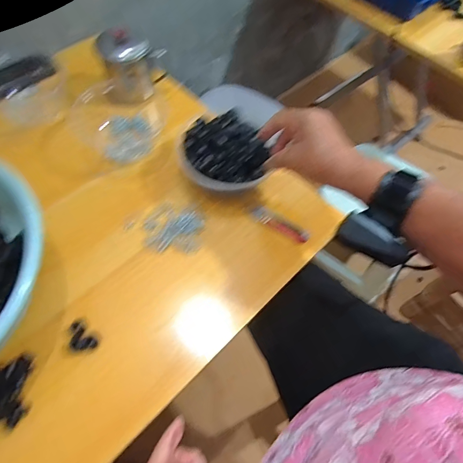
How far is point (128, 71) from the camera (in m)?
0.503
